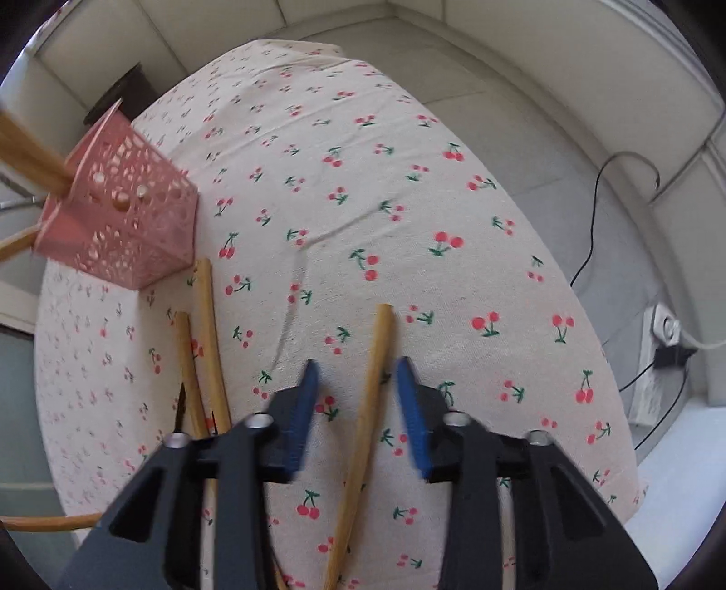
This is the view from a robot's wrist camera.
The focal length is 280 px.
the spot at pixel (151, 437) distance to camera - 14 cm
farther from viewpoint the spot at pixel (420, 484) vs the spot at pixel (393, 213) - the spot at pixel (393, 213)
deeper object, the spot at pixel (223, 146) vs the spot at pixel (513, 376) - the spot at pixel (223, 146)
